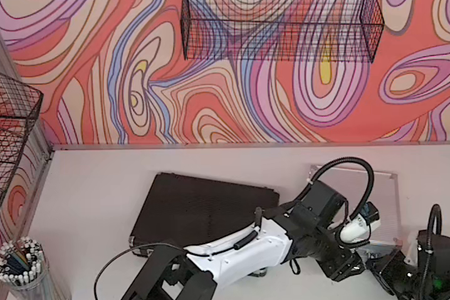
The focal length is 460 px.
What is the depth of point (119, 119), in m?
1.192
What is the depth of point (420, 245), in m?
0.794
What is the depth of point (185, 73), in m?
1.095
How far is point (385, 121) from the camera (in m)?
1.208
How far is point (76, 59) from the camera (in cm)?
105.8
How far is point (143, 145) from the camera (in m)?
1.256
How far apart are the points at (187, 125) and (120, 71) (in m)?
0.218
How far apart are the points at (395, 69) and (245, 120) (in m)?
0.389
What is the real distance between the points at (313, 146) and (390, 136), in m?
0.210
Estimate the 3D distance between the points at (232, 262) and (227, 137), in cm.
69.6
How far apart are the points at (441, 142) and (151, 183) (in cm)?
79.0
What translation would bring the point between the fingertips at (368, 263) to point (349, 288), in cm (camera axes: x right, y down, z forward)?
-4.5, 4.8, -2.1
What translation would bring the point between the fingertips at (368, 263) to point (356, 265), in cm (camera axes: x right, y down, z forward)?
-6.2, -2.1, -15.2
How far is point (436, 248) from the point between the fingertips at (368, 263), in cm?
23.5
